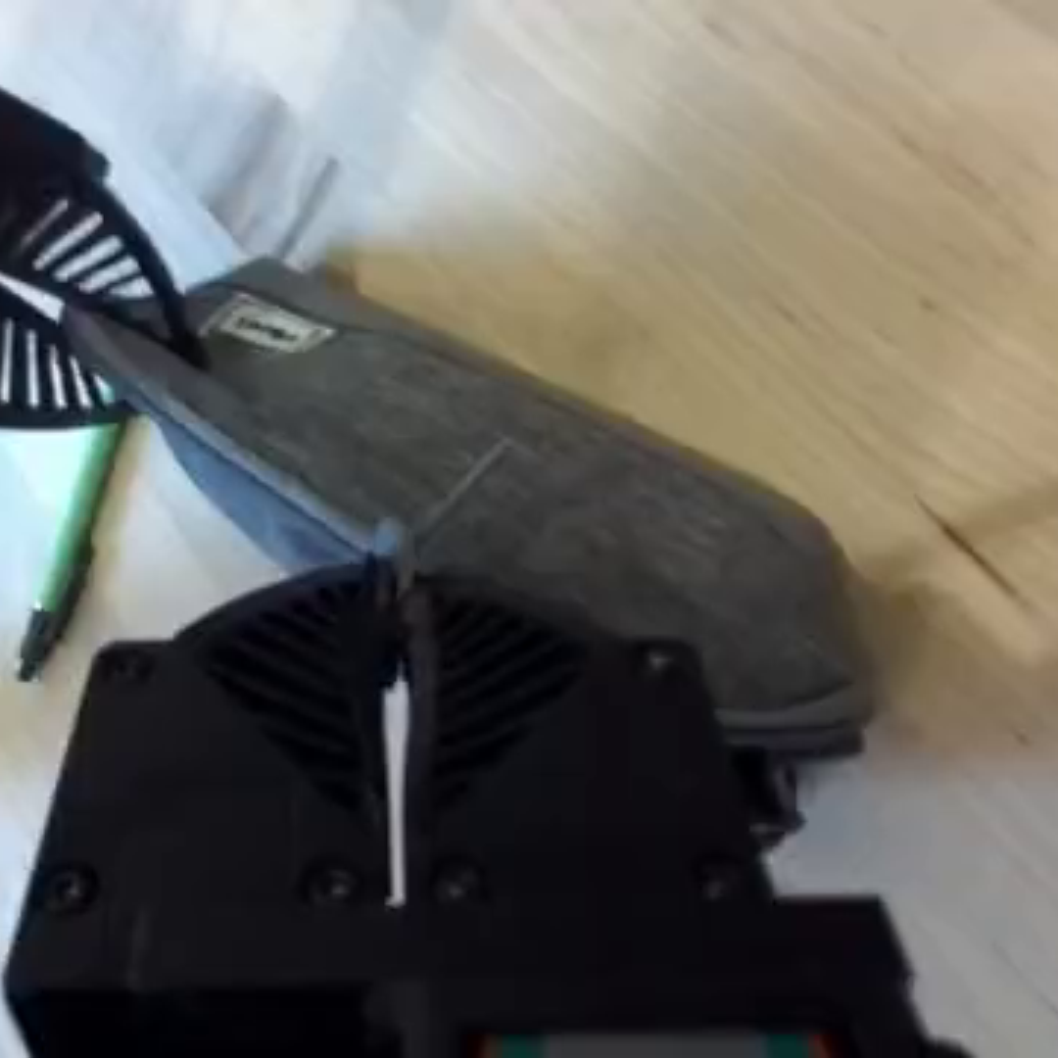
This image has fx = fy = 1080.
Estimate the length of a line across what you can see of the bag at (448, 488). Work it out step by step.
Actual span ≈ 21.4 cm
Edges: (69, 312), (871, 686)
Span in the image = √((871 - 69)² + (686 - 312)²) = 885 px
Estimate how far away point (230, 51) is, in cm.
37.8
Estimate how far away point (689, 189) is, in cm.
28.9
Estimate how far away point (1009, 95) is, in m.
0.249
